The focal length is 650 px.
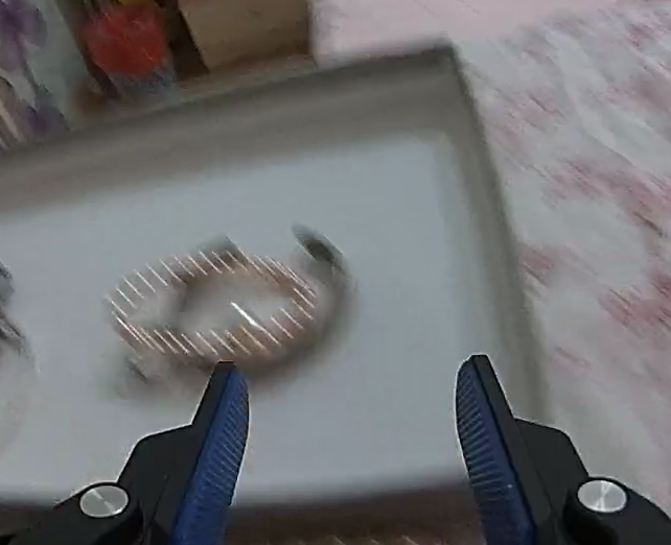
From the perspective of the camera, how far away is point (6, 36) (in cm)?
159.6

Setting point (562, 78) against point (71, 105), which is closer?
point (562, 78)

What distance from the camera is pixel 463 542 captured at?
16.4cm

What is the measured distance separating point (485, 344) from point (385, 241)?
0.209 feet

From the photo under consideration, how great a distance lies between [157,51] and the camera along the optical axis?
1.885 metres

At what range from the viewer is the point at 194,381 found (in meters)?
0.225

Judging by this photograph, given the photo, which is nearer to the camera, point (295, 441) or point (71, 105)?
point (295, 441)

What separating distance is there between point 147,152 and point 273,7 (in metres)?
1.722

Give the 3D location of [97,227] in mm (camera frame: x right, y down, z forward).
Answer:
(-118, -21, 304)

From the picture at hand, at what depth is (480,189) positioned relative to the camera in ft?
0.794

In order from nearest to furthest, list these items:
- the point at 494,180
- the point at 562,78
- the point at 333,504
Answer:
the point at 333,504, the point at 494,180, the point at 562,78

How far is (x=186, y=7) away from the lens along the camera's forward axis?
186.4cm

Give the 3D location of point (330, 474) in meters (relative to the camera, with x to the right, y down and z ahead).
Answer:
(-0.002, 0.061, 0.187)

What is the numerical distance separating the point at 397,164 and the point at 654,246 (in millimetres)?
116

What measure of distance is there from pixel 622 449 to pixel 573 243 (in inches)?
3.32

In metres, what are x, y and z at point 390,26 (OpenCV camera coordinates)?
(0.092, -0.414, 1.032)

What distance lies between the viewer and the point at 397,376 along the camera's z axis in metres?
0.206

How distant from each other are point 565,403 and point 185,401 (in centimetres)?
12.7

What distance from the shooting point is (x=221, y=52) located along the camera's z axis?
6.494ft

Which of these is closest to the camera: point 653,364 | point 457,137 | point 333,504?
point 333,504

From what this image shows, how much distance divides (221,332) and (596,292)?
0.134 metres

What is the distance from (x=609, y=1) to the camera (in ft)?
3.053

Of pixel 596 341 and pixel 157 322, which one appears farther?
pixel 157 322
